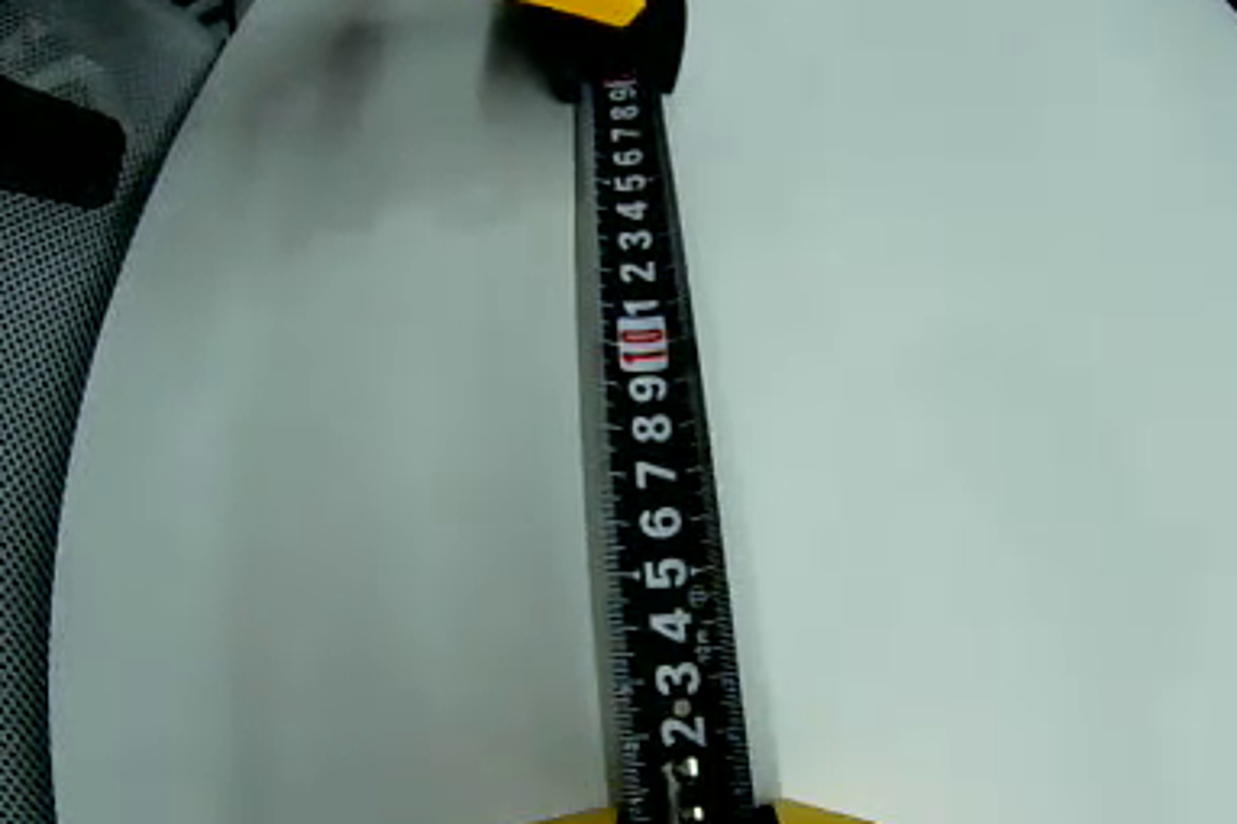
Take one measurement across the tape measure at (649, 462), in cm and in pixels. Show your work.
True size ≈ 2.3 cm
Opposite edges: (591, 469), (710, 456)
Size in pixels = √((710 − 591)² + (469 − 456)²) = 120 px
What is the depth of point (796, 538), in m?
0.146
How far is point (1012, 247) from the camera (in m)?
0.172
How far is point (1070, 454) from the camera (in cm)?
15.2
